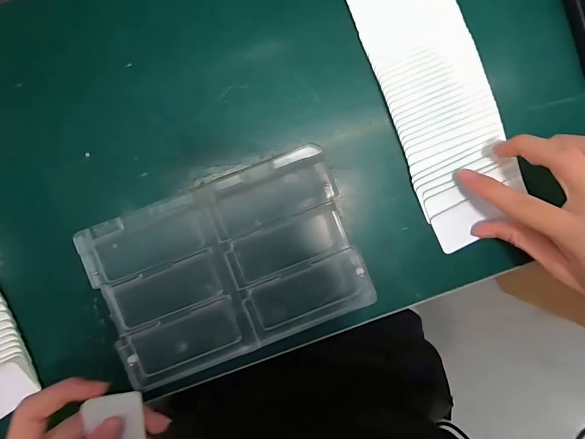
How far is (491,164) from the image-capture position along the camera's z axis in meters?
0.290

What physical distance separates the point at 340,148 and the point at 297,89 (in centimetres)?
5.9

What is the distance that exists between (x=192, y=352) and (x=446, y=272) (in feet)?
0.710

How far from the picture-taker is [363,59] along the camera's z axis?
28.2 centimetres

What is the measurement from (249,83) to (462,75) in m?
0.172

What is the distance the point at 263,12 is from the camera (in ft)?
0.913

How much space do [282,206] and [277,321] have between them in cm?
9.1

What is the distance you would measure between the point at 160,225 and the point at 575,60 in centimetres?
36.5

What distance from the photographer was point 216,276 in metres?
0.284

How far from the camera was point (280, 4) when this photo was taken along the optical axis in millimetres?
278

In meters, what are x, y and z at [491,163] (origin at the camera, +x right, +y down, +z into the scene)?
(0.161, -0.046, 0.290)

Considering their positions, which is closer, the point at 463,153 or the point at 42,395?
the point at 42,395

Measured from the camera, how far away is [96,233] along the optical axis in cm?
27.7

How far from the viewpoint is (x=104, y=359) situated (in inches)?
11.73

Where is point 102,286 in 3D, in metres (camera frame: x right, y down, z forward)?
(-0.146, 0.050, 0.279)

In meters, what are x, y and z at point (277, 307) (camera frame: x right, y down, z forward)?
(-0.012, 0.069, 0.292)

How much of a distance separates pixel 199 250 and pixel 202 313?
0.051 meters

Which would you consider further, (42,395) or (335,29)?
(335,29)

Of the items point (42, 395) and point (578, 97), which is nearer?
point (42, 395)

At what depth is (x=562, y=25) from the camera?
0.950 feet

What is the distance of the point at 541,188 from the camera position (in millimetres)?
283
